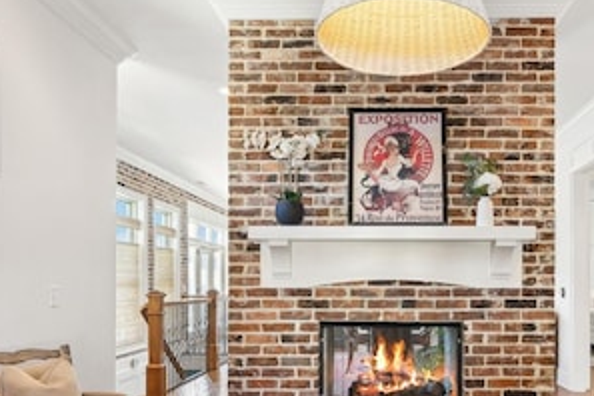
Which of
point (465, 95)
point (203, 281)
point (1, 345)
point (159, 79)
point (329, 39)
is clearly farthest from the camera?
point (203, 281)

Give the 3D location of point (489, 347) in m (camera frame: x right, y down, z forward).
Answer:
(1.18, 0.91, 3.25)

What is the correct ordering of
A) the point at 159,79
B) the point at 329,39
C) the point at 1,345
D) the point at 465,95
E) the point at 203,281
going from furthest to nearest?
1. the point at 203,281
2. the point at 159,79
3. the point at 465,95
4. the point at 1,345
5. the point at 329,39

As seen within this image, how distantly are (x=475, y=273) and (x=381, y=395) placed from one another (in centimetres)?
95

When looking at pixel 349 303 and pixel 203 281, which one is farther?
pixel 203 281

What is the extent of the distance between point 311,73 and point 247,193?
0.83 meters

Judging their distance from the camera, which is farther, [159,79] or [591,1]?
[159,79]

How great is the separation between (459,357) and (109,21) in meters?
3.09

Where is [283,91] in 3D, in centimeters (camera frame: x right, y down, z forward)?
(-6, -63, 367)

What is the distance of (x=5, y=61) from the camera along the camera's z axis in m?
3.28

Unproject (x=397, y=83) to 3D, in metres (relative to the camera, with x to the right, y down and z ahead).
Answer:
(0.63, -0.68, 3.55)

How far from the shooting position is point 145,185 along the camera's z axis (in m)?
8.03

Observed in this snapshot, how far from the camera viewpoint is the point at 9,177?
3201mm

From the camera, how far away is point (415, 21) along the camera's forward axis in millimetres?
1963

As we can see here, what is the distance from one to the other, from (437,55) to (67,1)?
257 cm

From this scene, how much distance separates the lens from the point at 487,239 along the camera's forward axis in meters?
3.17

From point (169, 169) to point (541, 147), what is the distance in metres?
6.05

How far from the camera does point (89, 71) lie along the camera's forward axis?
4.06 meters

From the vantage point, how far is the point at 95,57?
415 centimetres

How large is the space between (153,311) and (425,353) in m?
3.69

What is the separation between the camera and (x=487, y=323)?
328cm

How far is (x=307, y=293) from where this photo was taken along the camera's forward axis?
3466 millimetres

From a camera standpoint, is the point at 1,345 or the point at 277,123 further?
the point at 277,123
